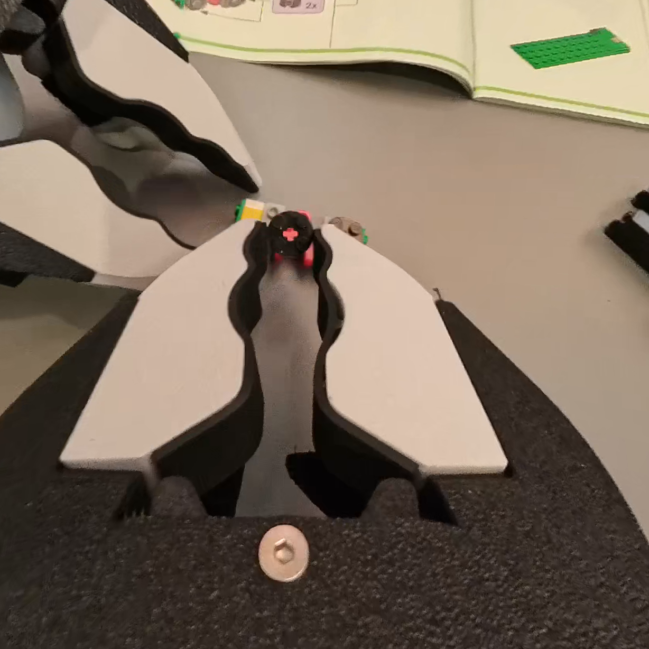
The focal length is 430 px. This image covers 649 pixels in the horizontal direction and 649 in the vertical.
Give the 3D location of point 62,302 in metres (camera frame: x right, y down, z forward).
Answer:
(-0.103, -0.009, 0.159)

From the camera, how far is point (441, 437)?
7.2 centimetres

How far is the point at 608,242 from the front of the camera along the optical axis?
20.9 centimetres

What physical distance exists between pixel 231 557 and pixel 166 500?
1.3 centimetres

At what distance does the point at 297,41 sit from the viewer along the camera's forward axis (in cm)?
18.9

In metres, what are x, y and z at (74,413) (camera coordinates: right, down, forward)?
(-0.041, 0.014, 0.069)

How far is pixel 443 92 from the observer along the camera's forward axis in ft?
0.674

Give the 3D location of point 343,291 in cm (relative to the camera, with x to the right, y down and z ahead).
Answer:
(0.4, -0.8, 9.7)

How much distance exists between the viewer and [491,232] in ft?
0.652

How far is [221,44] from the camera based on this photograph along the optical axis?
18.6 cm

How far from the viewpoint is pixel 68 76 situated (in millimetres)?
110

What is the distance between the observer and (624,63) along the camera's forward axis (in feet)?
0.740

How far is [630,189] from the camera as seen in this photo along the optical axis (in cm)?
21.6
